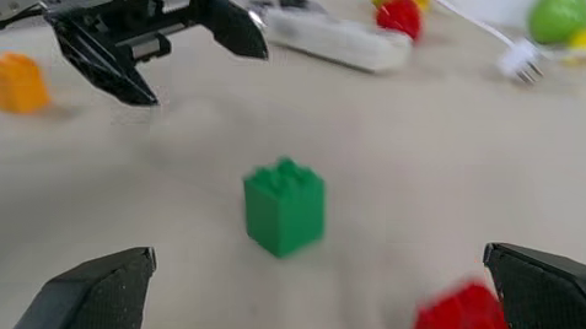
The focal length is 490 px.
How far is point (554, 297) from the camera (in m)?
0.08
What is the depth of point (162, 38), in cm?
31.7
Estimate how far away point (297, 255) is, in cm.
26.7
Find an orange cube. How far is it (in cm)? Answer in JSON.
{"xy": [19, 82], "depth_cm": 40.6}
